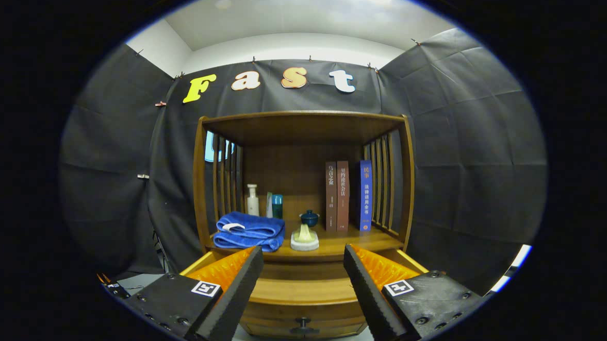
Prompt: In terms of depth, which comes first from the camera: the countertop at pixel (332, 246) or point (327, 168)? Answer in a sentence.
Response: The countertop at pixel (332, 246) and point (327, 168) differ in depth, and the closer of them is the countertop at pixel (332, 246).

Prompt: What's the camera's distance to point (257, 173)? Answer in a sentence.
Response: The distance between the camera and point (257, 173) comes out to 72.6 cm.

Prompt: Is the pale stand at pixel (306, 231) nearer to the point the photo was taken from than point (309, 103)?
Response: yes

Prompt: Which one's nearer, point (368, 172) or point (214, 243)? Answer in a sentence.
Response: Checking point (368, 172) against point (214, 243), the one with less depth is point (214, 243).

Prompt: Looking at this photo, would you say the folded blue towel at pixel (250, 231) is nearer to the camera than point (397, 97)?
Response: yes

Prompt: Find the depth of point (220, 117). Answer in a sentence.
Response: The camera is separated from point (220, 117) by 38.2 cm.

Prompt: Give the 3D distance separating point (214, 243) and the folded blue towel at pixel (250, 231). Answer in a sentence.
Response: The direct distance between point (214, 243) and the folded blue towel at pixel (250, 231) works out to 10.7 cm.

